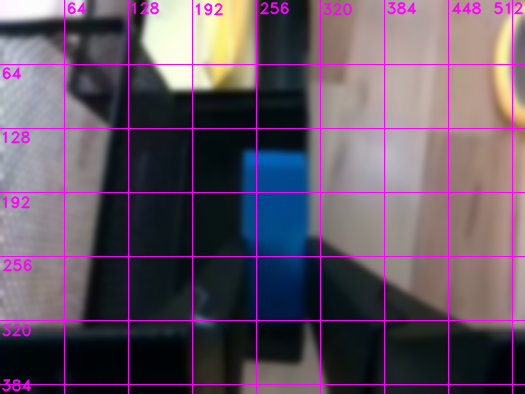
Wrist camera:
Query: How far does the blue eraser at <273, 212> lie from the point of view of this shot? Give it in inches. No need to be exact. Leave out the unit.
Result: 4
